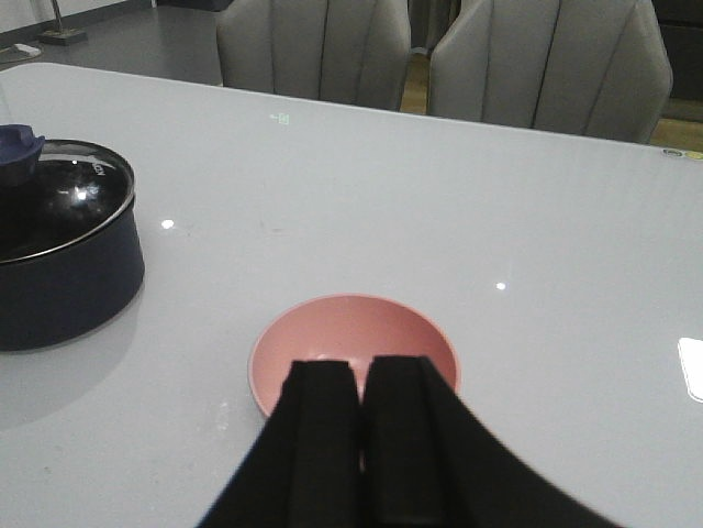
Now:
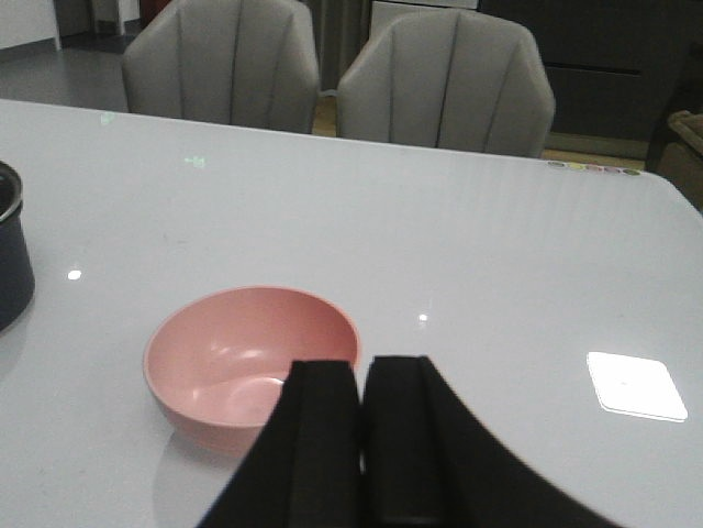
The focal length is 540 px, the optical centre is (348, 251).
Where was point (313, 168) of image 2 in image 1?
[405, 151]
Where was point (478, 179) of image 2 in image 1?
[582, 168]
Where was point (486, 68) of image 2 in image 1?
[594, 37]
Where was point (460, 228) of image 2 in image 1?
[562, 225]
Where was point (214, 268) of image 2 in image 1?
[308, 260]
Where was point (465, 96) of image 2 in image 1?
[568, 67]
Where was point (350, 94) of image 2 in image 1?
[444, 64]
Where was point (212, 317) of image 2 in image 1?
[310, 321]
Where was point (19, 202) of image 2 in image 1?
[132, 196]
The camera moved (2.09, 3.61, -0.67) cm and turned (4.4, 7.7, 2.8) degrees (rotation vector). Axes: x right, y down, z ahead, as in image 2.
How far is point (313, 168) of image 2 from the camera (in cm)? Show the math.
Match in image 1: (405, 151)
Lens distortion: small
Without the rotation = (405, 151) rotated by (-4.4, -7.7, -2.8) degrees = (328, 193)
Shift in y = 193 - 168 = 25 px
Pixels from centre = 193 - 251 = -58 px
Depth = (focal length * move down - pixels from centre * move ahead) / shift = (540 * 3.61 - (-58) * (-0.67)) / 25 = (1949.4 - 38.86) / 25 = 1910.54 / 25 = 76.4 cm
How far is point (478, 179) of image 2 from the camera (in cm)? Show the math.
Match in image 1: (582, 168)
Lens distortion: small
Without the rotation = (582, 168) rotated by (-4.4, -7.7, -2.8) degrees = (495, 204)
Shift in y = 204 - 179 = 25 px
Pixels from centre = 204 - 251 = -47 px
Depth = (focal length * move down - pixels from centre * move ahead) / shift = (540 * 3.61 - (-47) * (-0.67)) / 25 = (1949.4 - 31.49) / 25 = 1917.91 / 25 = 76.7 cm
